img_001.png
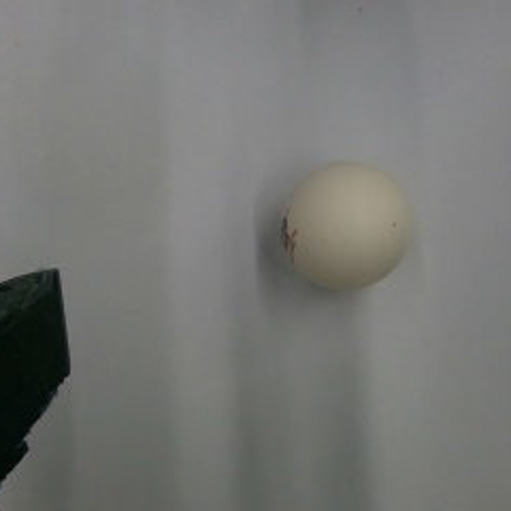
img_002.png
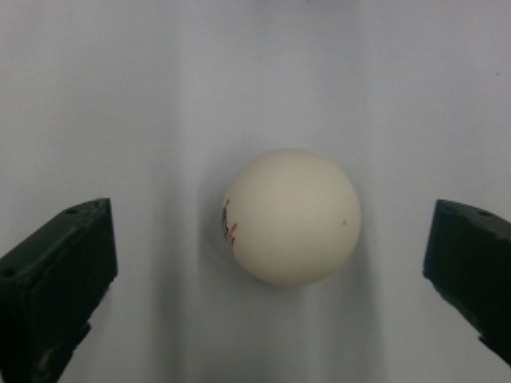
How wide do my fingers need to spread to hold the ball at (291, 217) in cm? 3.8 centimetres
